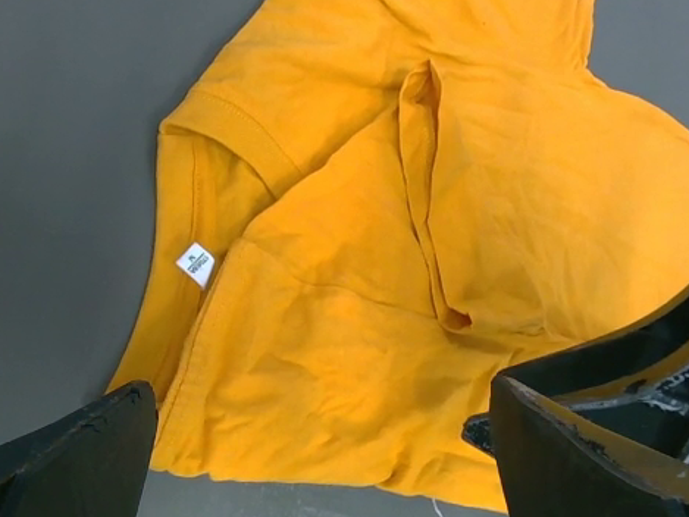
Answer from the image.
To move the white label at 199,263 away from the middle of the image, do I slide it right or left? Left
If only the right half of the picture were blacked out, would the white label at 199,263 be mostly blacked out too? No
